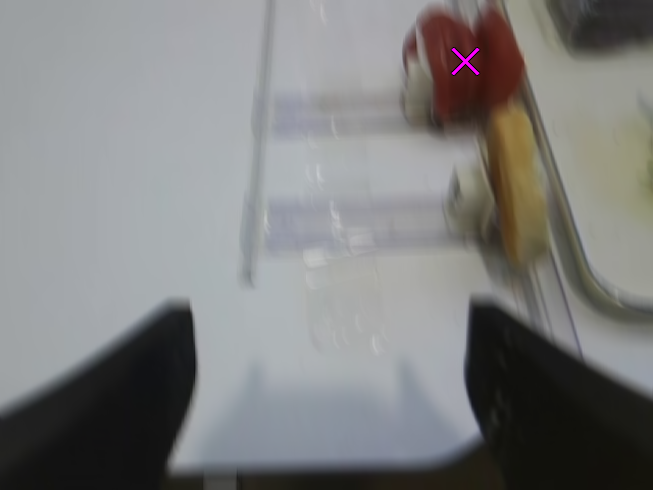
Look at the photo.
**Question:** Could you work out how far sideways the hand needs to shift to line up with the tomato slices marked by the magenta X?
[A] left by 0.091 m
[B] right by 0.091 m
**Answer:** B

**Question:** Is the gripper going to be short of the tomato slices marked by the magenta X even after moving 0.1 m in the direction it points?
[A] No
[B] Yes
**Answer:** B

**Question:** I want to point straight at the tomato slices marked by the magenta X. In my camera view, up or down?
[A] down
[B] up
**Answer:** B

